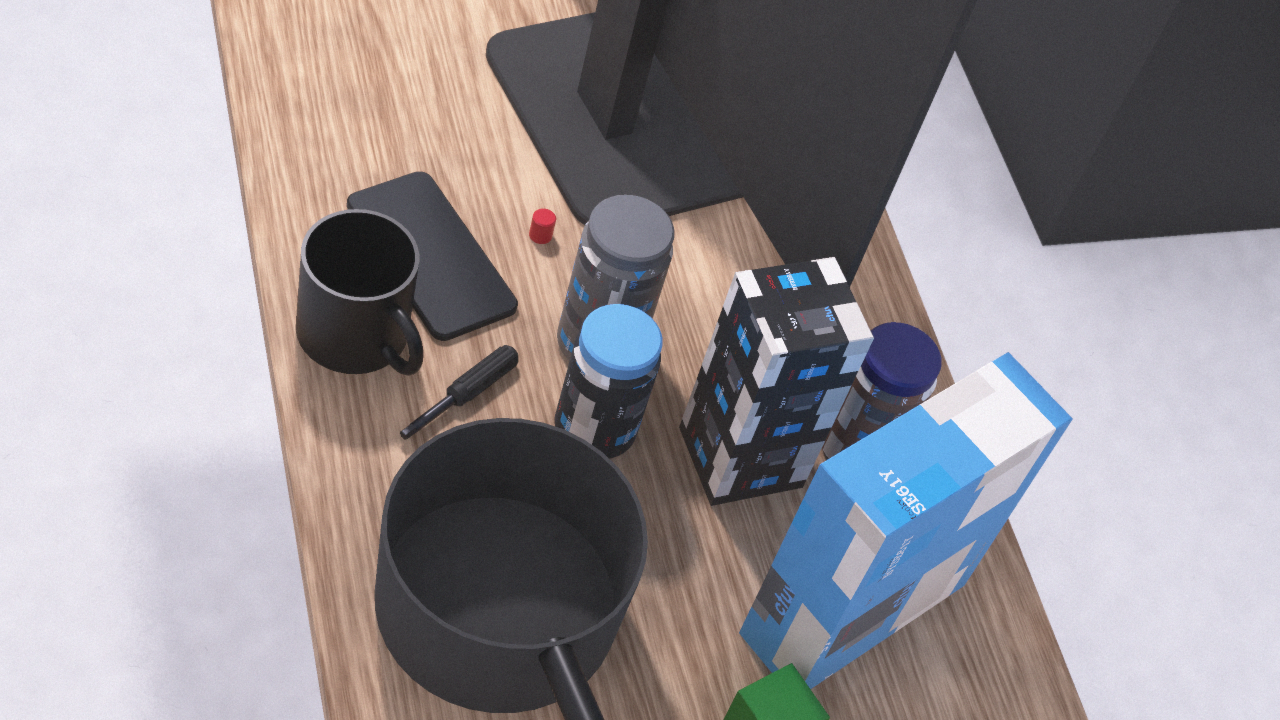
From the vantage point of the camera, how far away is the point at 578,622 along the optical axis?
1.29 m

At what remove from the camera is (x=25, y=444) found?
90.08 inches

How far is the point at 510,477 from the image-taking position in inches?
51.74

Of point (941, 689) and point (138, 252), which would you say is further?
point (138, 252)

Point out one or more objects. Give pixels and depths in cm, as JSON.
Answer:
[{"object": "mug", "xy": [358, 270], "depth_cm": 140.6}, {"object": "phone", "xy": [446, 257], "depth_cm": 144.5}]

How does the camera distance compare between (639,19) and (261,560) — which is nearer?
(639,19)

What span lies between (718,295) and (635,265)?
183 millimetres

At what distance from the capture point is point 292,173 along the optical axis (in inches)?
58.12

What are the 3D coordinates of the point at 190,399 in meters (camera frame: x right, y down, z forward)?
(-0.556, 0.049, 2.368)

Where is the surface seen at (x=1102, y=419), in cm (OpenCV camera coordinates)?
(63.4, 8.2, 262.3)

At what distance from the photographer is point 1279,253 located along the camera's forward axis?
113.31 inches

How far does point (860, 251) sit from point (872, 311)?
22.0 cm

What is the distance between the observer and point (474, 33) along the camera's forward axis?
5.256 feet

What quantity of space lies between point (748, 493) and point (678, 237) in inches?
9.58

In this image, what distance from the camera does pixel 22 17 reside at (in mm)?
2686

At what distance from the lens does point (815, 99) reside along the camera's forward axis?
1.29 m

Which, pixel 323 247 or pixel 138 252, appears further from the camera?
pixel 138 252

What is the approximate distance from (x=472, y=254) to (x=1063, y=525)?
50.73 inches
